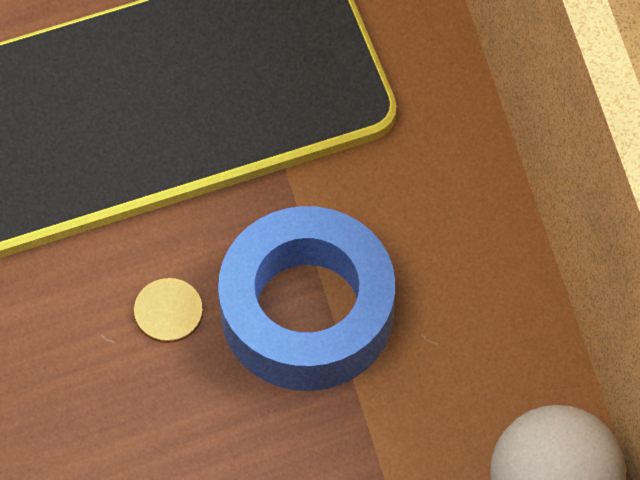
the coin at column 168, row 310 to the surface at column 401, row 49 straight line: 12.0 cm
the coin at column 168, row 310 depth: 84.3 cm
viewer distance to the surface at column 291, row 395: 83.2 cm
